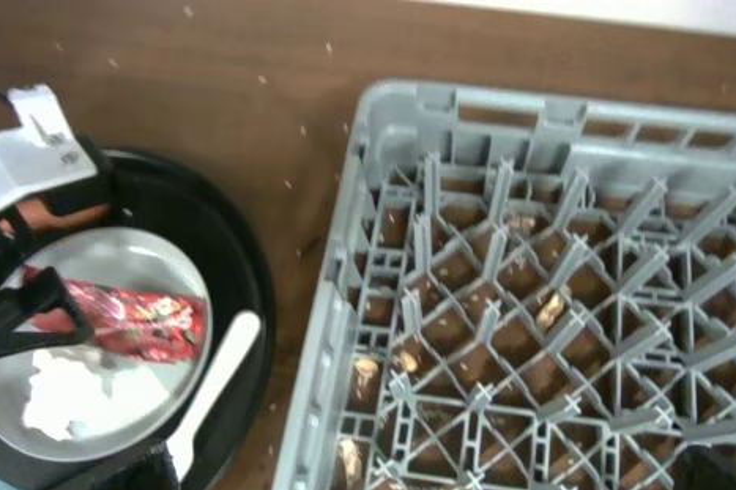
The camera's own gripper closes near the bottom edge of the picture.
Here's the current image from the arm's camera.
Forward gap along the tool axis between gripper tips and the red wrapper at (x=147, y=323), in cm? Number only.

28.1

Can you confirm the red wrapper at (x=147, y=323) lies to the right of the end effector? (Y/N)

N

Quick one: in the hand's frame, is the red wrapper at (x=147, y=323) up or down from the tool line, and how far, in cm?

12.6 down

